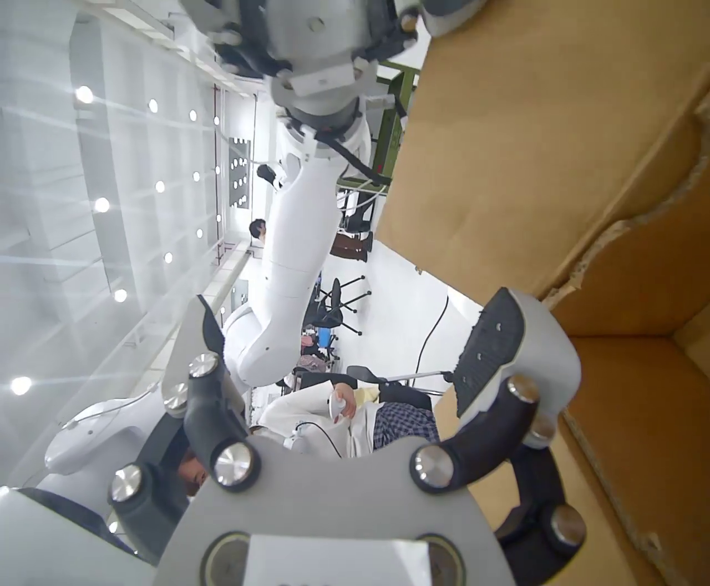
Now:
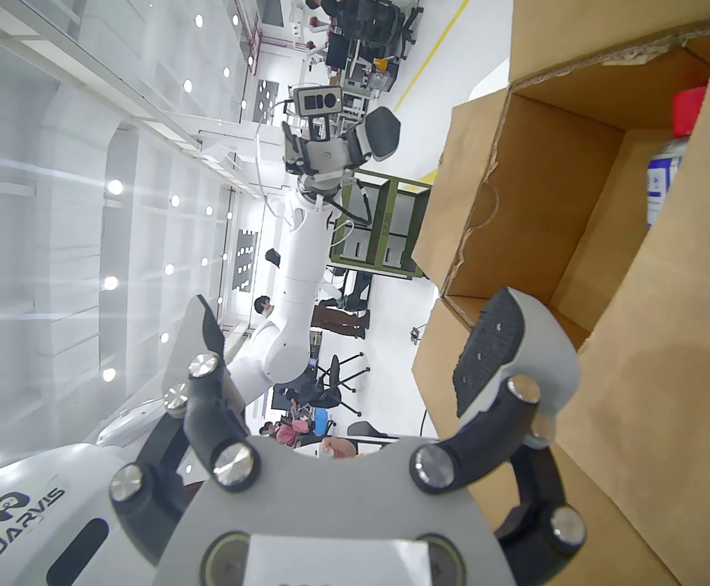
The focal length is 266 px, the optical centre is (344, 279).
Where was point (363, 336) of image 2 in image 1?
[364, 259]
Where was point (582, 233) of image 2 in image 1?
out of view
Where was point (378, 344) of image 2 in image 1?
[380, 268]
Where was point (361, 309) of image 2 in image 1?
[363, 230]
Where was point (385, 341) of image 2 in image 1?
[387, 264]
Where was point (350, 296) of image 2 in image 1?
[352, 217]
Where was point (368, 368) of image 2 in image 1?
[369, 292]
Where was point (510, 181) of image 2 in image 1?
out of view
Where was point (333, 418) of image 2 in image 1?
[335, 334]
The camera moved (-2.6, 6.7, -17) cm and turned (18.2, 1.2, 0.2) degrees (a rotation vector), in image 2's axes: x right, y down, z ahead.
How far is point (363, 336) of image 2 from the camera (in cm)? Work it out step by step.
Same point in image 1: (364, 259)
Lens distortion: small
Without the rotation = (364, 259) rotated by (-18.2, -1.2, -0.2) degrees = (359, 345)
Disparity in y = 345 - 336 = 9 px, too small to triangulate
Estimated depth ≈ 341.8 cm
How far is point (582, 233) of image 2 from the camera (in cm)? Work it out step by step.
Same point in image 1: out of view, so can't triangulate
Estimated depth ≈ 29.2 cm
